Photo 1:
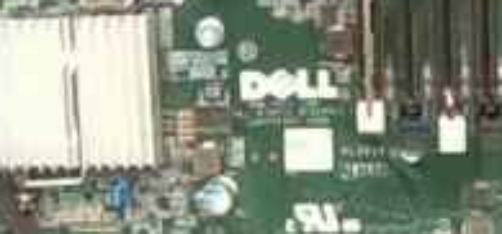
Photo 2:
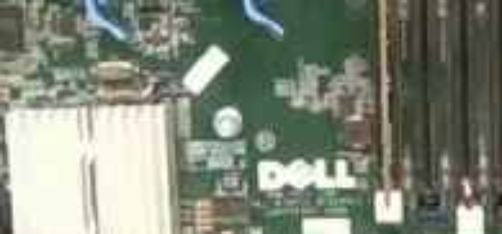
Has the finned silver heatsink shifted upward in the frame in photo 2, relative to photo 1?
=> no
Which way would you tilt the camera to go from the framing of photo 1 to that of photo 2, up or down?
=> up
